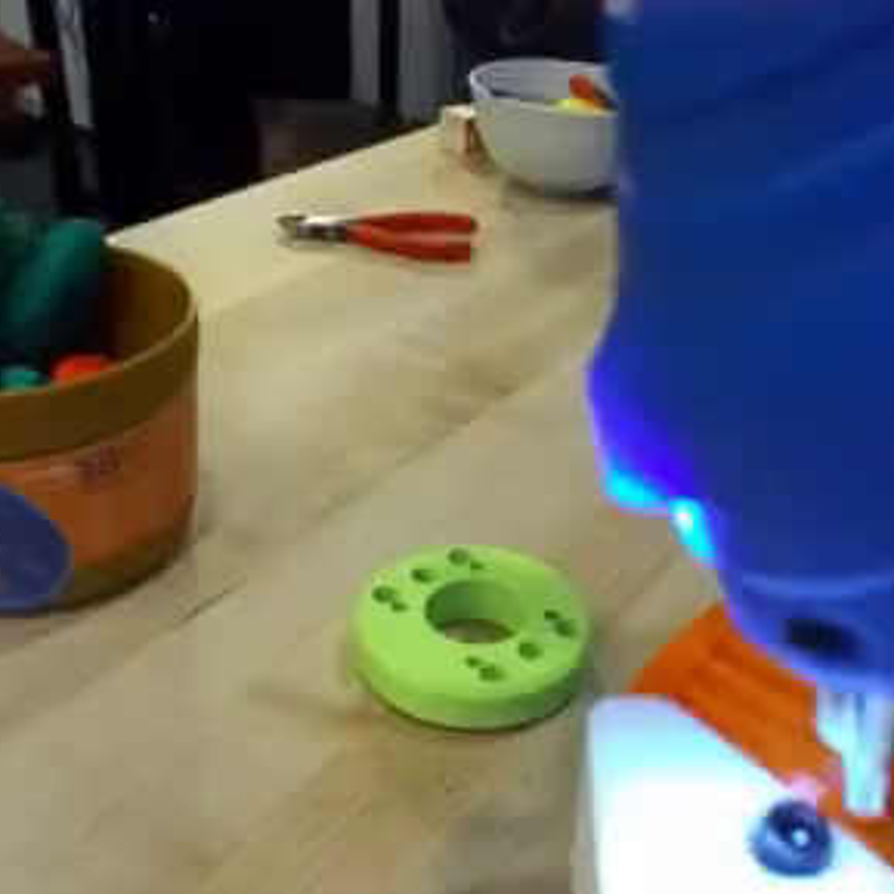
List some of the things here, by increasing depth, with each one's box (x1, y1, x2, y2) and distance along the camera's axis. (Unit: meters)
green plastic ring: [356, 544, 591, 730]; 0.432 m
red pliers: [278, 210, 479, 263]; 0.761 m
white bowl: [467, 59, 616, 195]; 0.814 m
small wooden block: [436, 105, 486, 161]; 0.913 m

